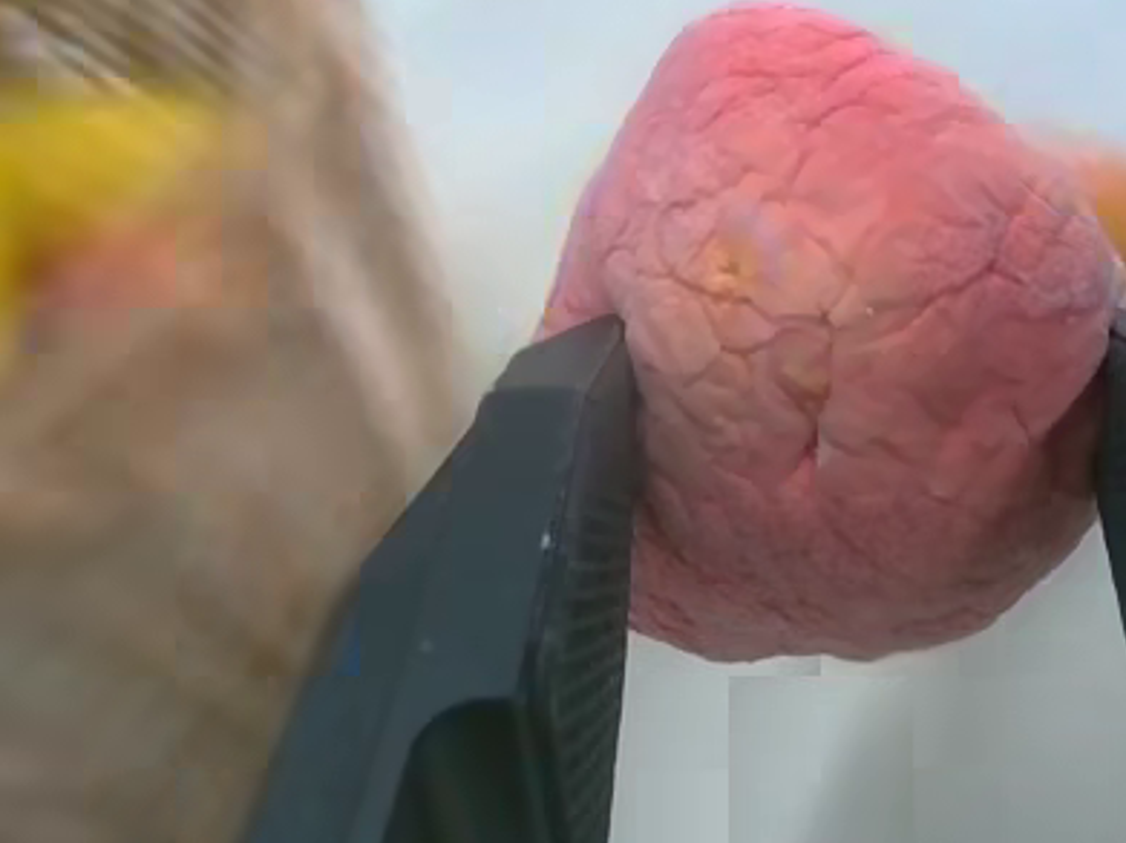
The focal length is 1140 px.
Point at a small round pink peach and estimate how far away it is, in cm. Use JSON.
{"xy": [842, 326], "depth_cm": 8.3}
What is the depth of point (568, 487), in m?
0.069
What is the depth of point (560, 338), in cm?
8.9
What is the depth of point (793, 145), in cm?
8.9
